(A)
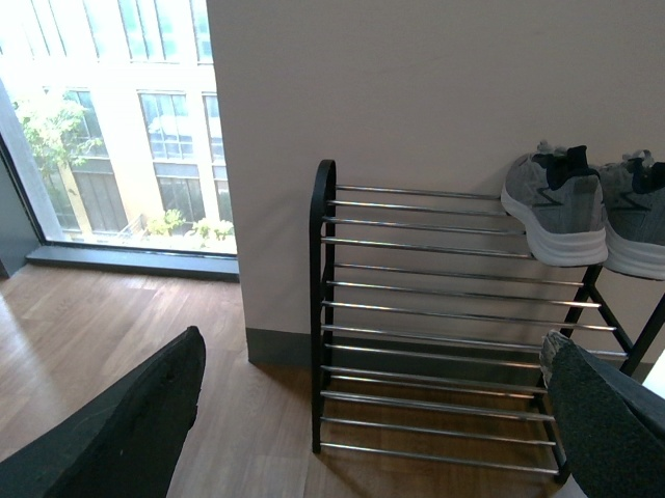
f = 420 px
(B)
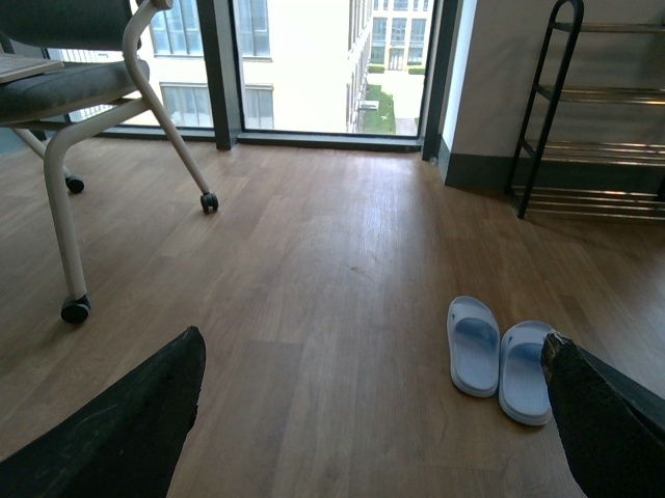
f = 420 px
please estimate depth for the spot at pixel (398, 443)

61.2 cm

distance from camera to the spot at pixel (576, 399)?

8.3 cm

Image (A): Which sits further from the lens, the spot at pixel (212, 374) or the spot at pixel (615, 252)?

the spot at pixel (212, 374)

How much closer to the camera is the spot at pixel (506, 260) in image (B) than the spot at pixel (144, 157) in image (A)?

30.5 cm

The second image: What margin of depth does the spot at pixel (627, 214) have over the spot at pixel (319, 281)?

27.0 cm

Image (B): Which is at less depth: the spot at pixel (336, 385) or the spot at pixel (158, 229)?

the spot at pixel (336, 385)

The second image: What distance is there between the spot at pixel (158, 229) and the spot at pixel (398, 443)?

84.1 cm

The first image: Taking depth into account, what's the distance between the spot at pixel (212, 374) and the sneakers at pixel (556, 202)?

81.3 cm

